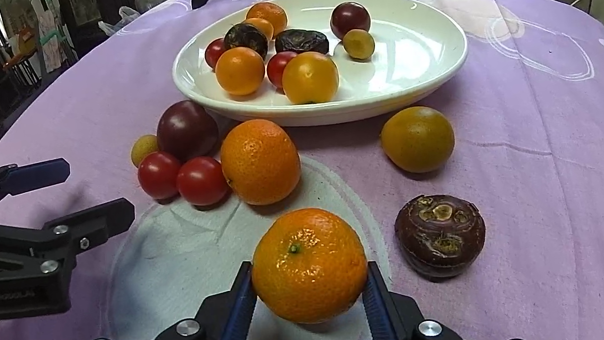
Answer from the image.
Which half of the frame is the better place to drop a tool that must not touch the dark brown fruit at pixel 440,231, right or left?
left
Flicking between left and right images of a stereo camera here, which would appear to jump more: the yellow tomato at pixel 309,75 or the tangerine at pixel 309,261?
the tangerine
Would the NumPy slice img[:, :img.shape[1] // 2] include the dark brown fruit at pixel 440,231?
no
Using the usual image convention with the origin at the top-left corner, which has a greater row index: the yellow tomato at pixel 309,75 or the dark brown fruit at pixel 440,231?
the dark brown fruit
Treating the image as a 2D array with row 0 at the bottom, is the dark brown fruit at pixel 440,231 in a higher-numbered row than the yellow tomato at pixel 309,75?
no
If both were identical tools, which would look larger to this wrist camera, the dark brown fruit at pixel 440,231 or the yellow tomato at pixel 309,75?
the dark brown fruit
